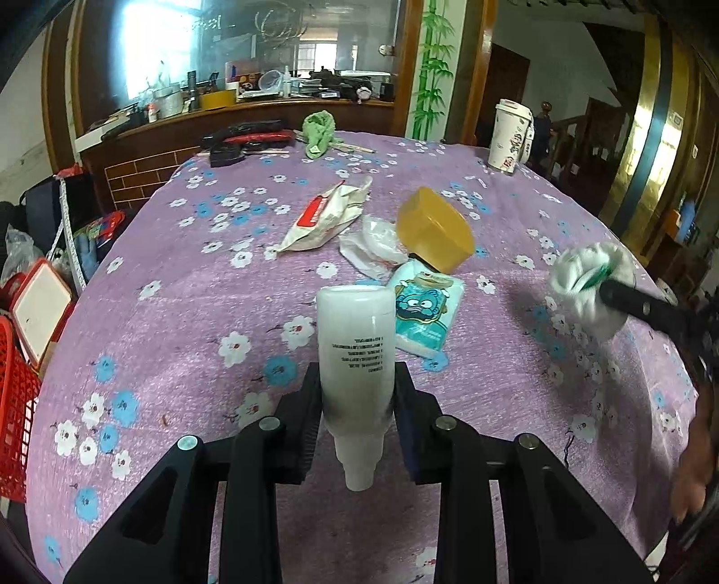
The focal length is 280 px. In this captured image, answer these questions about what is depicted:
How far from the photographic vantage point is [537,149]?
2.105 m

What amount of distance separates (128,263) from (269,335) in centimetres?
19.2

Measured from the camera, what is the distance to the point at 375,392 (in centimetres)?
9.3

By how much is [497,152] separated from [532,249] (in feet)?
1.235

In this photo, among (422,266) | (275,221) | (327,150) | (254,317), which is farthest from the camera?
(327,150)

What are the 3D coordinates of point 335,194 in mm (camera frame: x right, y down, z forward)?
(-20, -96, 241)

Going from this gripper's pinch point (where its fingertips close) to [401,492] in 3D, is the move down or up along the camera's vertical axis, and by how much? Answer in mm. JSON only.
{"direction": "down", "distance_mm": 65}

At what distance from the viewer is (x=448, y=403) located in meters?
0.155

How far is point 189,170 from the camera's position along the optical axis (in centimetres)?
38.6

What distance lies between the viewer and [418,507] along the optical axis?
0.109 meters

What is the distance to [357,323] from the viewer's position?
0.087 m

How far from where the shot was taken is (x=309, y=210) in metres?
0.258

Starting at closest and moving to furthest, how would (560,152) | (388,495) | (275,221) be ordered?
(388,495)
(275,221)
(560,152)

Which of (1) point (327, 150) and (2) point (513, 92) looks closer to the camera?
(1) point (327, 150)

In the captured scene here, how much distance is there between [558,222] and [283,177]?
1.529 feet

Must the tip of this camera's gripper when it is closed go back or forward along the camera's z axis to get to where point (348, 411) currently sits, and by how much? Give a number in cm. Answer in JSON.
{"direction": "back", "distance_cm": 3.6}

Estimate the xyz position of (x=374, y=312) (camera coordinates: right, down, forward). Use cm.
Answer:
(0.5, 0.4, 8.8)

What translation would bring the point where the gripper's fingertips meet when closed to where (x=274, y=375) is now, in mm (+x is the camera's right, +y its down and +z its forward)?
(-51, 12, 28)

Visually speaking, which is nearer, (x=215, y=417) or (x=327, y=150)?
(x=215, y=417)

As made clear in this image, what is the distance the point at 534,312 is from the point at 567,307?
0.067 m

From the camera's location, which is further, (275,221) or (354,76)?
(354,76)

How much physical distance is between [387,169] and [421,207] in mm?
284

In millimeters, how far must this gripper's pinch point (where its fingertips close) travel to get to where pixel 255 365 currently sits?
72

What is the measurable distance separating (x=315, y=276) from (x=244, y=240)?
0.090m

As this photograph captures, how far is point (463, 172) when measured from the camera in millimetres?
494

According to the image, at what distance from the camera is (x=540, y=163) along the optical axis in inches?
92.71

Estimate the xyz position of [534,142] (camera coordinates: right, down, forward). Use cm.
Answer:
(179.1, -158.4, 202.7)
